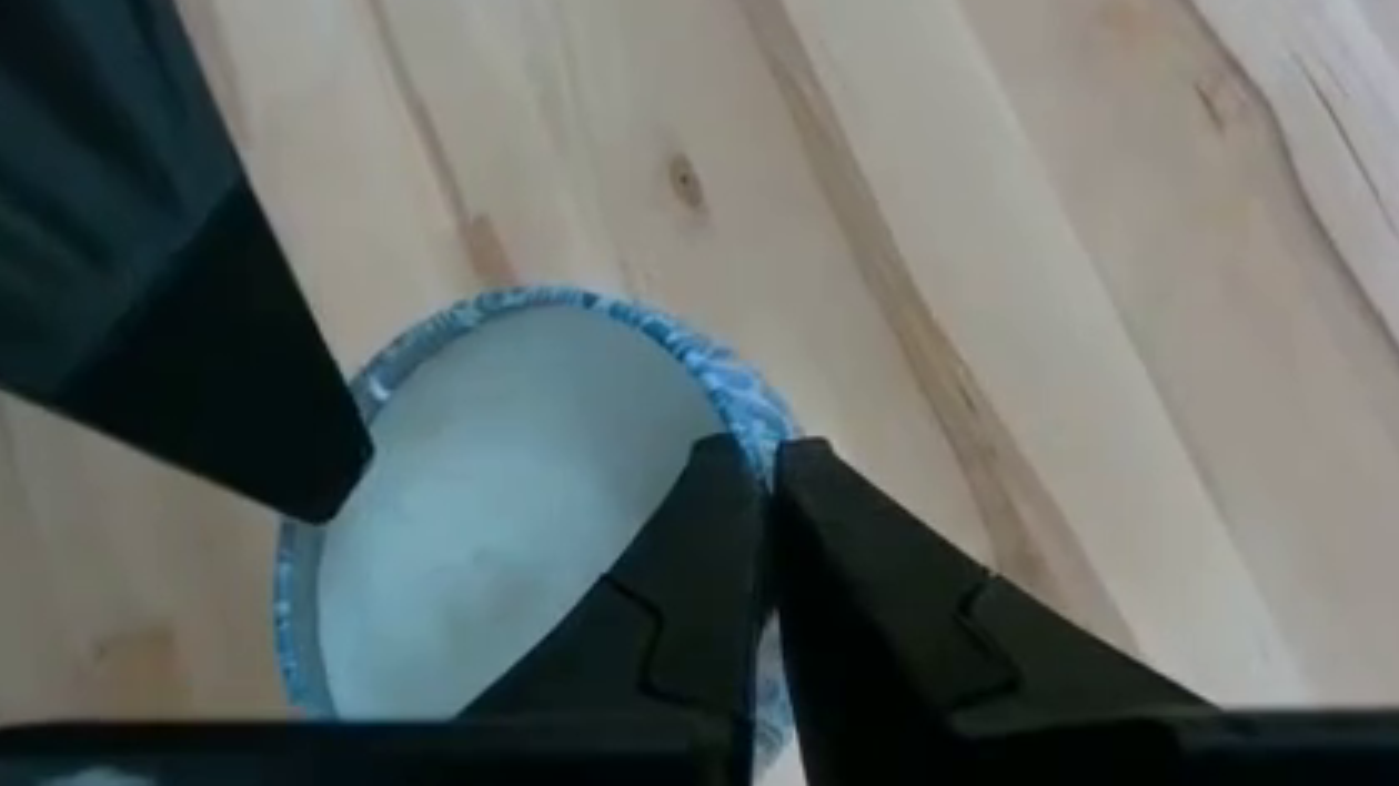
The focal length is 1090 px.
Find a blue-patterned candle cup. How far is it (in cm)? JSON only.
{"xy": [541, 397], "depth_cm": 12.3}
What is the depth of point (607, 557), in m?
0.12
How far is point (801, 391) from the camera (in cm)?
30.8
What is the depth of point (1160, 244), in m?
0.28
